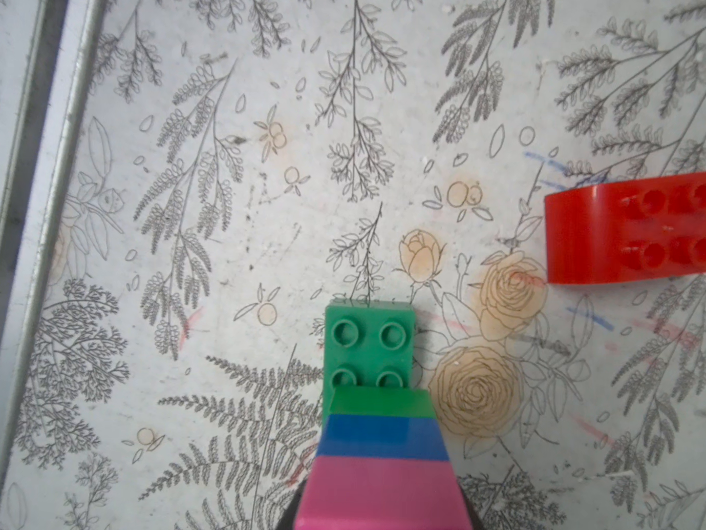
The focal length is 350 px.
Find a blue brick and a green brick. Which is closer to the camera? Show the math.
Blue brick: at (354, 435), depth ≈ 8.7 cm
Green brick: at (367, 333), depth ≈ 12.1 cm
Depths: 8.7 < 12.1
Closer to the camera: blue brick
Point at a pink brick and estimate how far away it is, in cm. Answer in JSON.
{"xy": [381, 521], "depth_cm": 6.1}
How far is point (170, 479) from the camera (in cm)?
15.0
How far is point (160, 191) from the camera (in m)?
0.135
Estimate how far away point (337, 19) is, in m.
0.126
